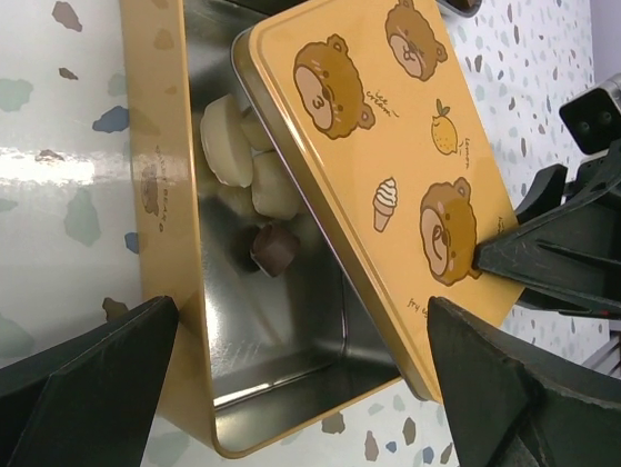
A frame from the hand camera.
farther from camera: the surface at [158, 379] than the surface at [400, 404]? no
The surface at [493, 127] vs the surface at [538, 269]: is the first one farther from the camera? yes
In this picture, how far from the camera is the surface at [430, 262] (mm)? 200 mm
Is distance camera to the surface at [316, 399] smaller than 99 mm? no
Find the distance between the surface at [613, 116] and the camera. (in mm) 274 mm
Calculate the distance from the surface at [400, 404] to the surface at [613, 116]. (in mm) 236 mm
